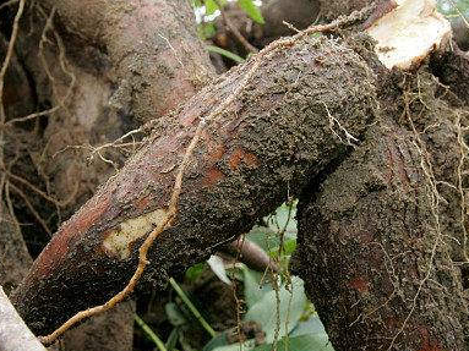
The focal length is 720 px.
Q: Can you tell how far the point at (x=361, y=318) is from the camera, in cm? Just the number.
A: 45.4
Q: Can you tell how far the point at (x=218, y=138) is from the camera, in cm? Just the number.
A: 43.6
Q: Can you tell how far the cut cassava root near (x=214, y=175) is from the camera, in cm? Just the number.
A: 43.3
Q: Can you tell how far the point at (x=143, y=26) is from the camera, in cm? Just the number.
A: 58.1
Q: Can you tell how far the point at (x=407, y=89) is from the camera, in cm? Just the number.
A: 50.9
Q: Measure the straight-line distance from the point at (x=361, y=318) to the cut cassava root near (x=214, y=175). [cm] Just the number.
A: 13.1
